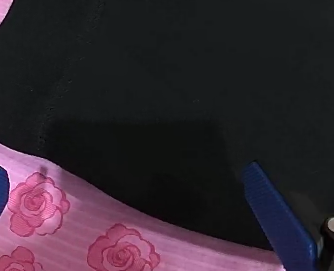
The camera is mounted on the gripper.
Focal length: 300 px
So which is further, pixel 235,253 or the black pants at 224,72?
black pants at 224,72

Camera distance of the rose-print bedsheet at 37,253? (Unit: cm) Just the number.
15.4

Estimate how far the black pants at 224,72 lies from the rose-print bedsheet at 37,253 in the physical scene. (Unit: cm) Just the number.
15.7

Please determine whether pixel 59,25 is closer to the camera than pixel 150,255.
No

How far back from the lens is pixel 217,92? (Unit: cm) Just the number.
18.2

